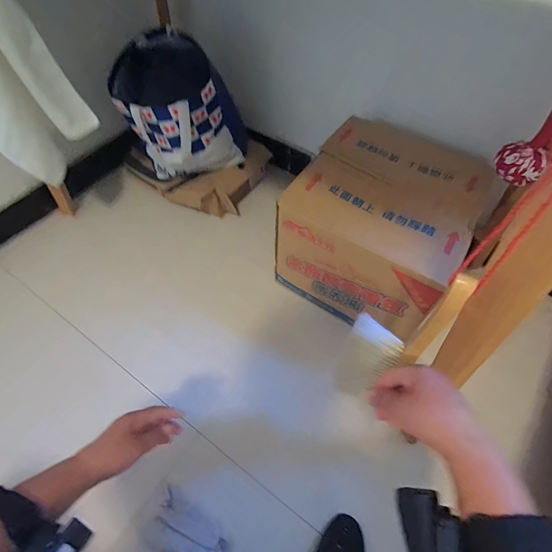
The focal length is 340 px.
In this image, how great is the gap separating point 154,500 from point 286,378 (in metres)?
0.343

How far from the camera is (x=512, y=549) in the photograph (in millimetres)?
221

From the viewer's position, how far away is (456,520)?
24.6 centimetres

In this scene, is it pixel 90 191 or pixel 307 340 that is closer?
pixel 307 340

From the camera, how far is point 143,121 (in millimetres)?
777

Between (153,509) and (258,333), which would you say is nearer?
(153,509)

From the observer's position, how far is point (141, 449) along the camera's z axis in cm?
43.5

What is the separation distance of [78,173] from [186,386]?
2.419ft

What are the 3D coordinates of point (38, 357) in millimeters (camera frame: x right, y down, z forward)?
(-814, 278, 1150)

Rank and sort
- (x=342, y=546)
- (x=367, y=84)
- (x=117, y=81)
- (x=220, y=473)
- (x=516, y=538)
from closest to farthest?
(x=516, y=538), (x=342, y=546), (x=220, y=473), (x=117, y=81), (x=367, y=84)

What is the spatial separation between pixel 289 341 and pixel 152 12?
3.127ft

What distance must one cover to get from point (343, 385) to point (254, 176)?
711 mm

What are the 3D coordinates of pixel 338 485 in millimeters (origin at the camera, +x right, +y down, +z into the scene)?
(130, 435, 696)

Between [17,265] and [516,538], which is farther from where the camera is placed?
[17,265]

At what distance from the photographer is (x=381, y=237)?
0.632 metres

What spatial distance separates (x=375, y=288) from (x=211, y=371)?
40.2cm

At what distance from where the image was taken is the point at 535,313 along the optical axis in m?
0.917

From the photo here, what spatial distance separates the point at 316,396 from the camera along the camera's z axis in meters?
0.762

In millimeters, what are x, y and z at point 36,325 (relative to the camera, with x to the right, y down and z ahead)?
(-800, 165, 1123)

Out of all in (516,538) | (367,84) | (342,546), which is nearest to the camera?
(516,538)

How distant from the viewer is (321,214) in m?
0.673

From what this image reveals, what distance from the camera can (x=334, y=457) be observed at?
72.0 centimetres

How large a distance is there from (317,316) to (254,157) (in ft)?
1.947
